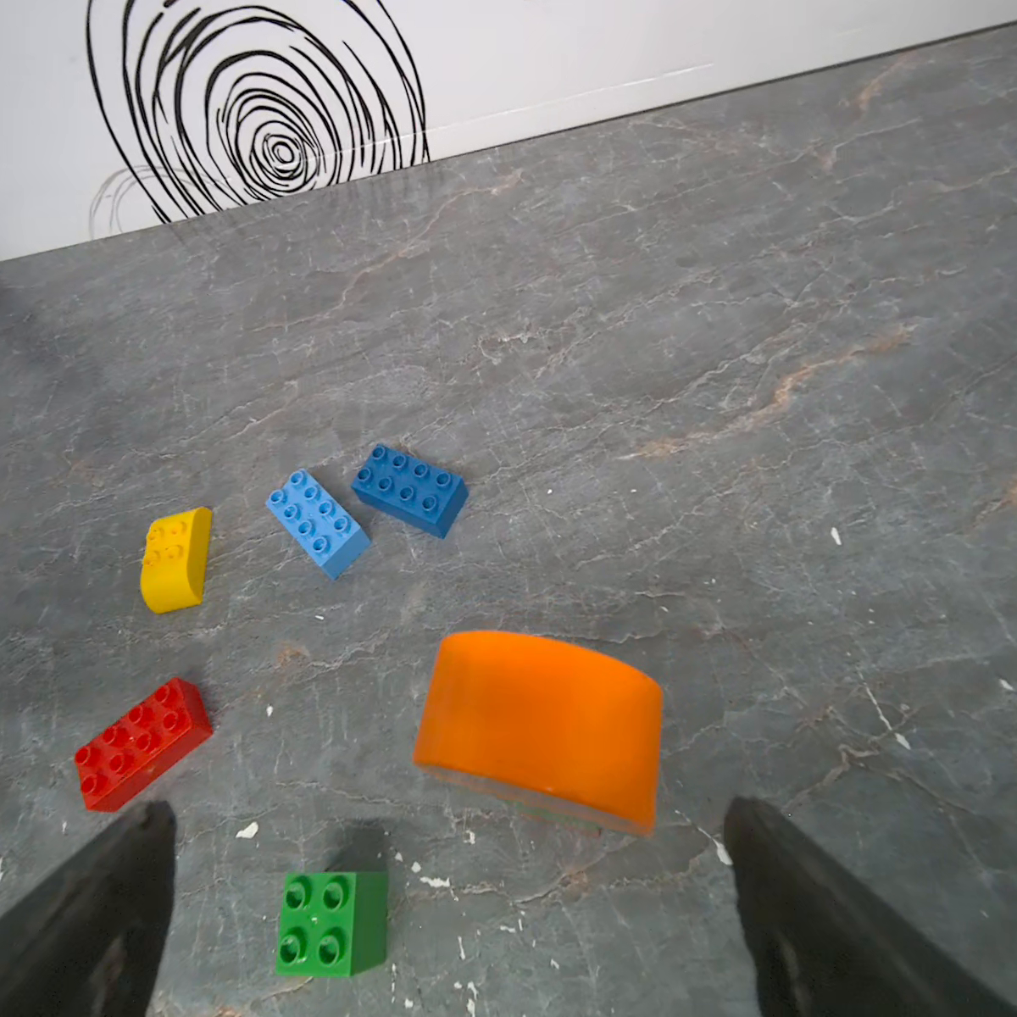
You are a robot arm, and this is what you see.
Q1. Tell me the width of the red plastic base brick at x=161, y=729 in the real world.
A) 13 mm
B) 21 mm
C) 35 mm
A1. C

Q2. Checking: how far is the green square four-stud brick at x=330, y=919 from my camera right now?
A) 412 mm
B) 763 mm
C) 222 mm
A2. C

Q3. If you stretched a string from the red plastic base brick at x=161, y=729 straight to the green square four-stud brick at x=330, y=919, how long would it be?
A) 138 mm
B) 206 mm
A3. A

